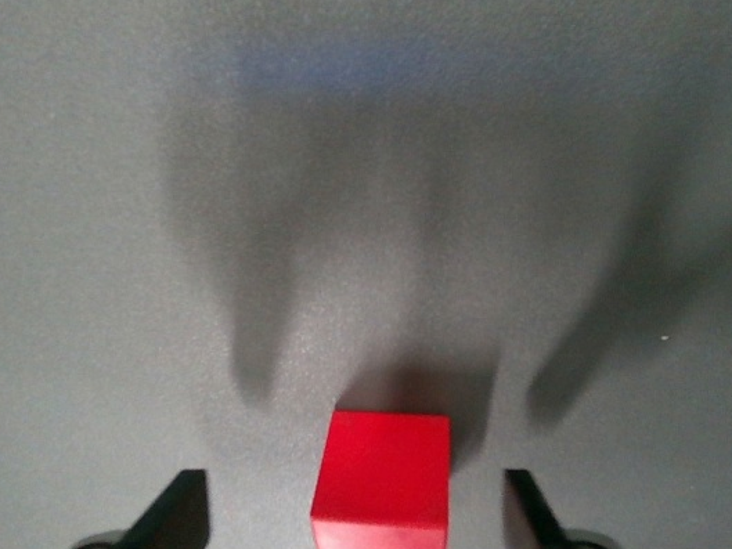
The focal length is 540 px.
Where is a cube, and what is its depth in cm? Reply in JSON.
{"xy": [383, 515], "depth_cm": 13.2}
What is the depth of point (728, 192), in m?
0.12
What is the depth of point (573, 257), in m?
0.13
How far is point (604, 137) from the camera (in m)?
0.11
